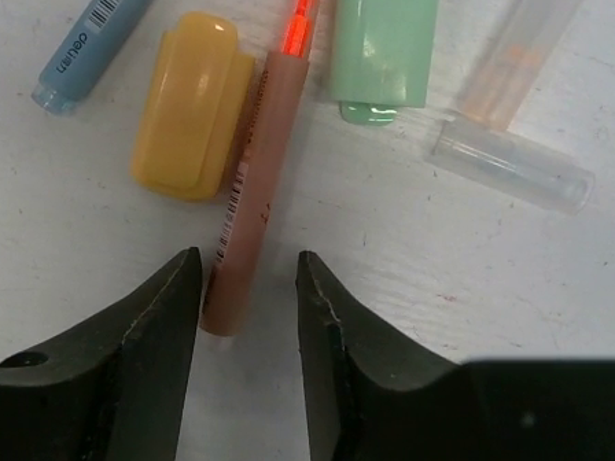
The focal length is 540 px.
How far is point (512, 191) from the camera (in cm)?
14.6
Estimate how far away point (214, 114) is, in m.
0.127
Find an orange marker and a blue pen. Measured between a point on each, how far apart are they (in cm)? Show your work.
Orange marker: pixel (287, 66), depth ~ 13.2 cm
Blue pen: pixel (103, 26), depth ~ 13.1 cm
Offset in the image plane ~ 4.6 cm
Depth offset = 13.2 - 13.1 = 0.1 cm
Total distance = sqrt(offset in the image plane**2 + depth offset**2) = sqrt(4.6**2 + 0.1**2) = 4.6 cm
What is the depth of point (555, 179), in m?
0.146
